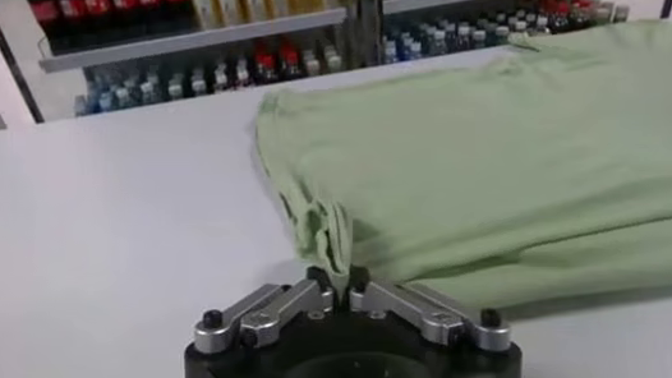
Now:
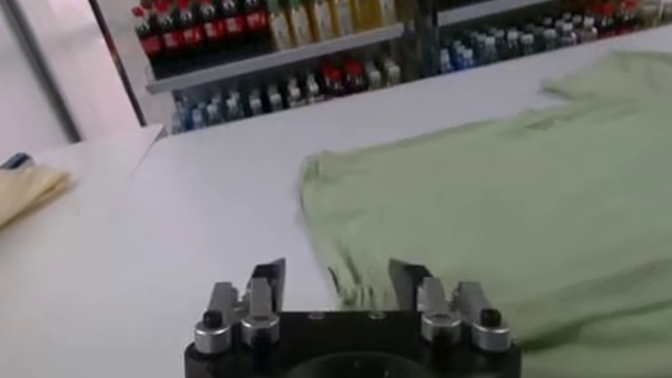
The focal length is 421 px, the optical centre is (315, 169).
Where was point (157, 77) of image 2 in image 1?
[54, 51]
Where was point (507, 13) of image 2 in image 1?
[459, 5]
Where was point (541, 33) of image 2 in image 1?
[493, 30]
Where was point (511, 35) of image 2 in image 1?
[462, 30]
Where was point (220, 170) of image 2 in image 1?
[25, 190]
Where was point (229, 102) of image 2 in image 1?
[144, 87]
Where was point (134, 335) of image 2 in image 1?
out of view
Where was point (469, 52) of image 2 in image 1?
[417, 46]
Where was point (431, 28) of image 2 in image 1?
[376, 17]
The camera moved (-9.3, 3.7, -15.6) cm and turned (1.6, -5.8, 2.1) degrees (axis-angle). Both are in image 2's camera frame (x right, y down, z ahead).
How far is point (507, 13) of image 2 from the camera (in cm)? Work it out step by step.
Same point in image 1: (459, 5)
Lens distortion: small
Without the rotation = (459, 5) rotated by (-1.6, 5.8, -2.1) degrees = (500, 6)
Parallax in x = 500 - 507 = -7 px, too small to triangulate
Estimated depth ≈ 161.8 cm
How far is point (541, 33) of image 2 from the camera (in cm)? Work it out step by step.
Same point in image 1: (493, 30)
Lens distortion: small
Without the rotation = (493, 30) rotated by (-1.6, 5.8, -2.1) degrees = (538, 29)
Parallax in y = 29 - 33 = -4 px, too small to triangulate
Estimated depth ≈ 146.6 cm
